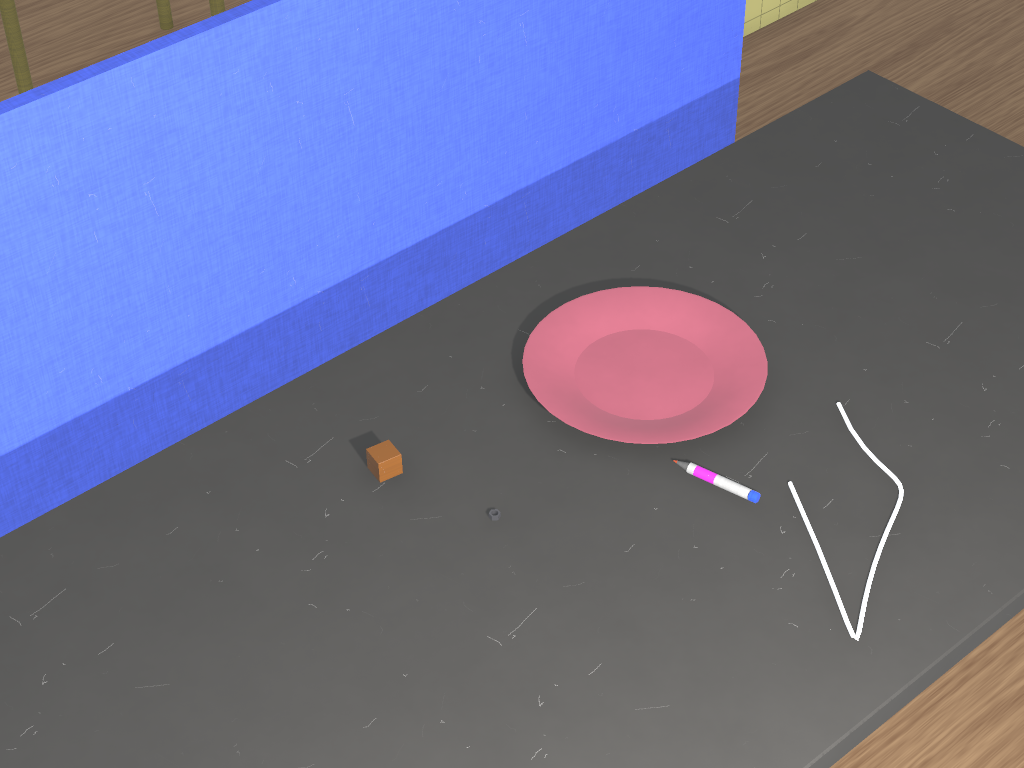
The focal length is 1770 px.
the surface at x=856, y=417 further than 2 metres from cam
Yes or no?
No
the plate at x=645, y=365 further than 3.4 metres from cam
Yes or no?
No
the pen at x=720, y=481 further than 0.79 metres from cam
Yes or no?
Yes
the block at x=384, y=461 further than 3.6 metres from cam
Yes or no?
No
